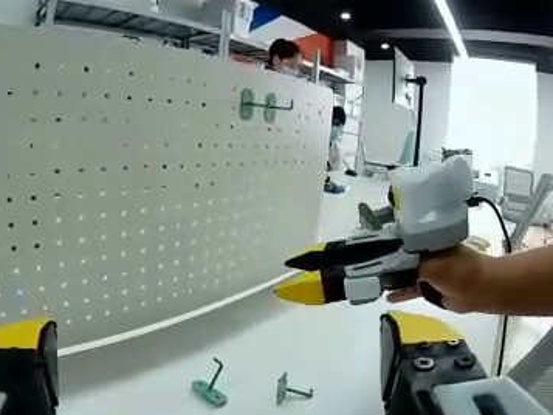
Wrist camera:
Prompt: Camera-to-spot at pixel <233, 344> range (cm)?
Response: Roughly 41.9cm

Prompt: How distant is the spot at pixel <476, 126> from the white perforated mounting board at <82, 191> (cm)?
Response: Roughly 573.4cm

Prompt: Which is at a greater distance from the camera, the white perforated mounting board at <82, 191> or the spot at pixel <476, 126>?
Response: The spot at pixel <476, 126>

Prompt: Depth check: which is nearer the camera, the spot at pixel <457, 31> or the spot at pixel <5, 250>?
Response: The spot at pixel <5, 250>

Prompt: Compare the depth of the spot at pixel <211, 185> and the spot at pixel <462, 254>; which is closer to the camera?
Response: The spot at pixel <462, 254>

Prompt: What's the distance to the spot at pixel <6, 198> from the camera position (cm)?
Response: Roughly 22.9cm

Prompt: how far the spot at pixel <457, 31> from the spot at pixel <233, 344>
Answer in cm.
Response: Roughly 467.3cm

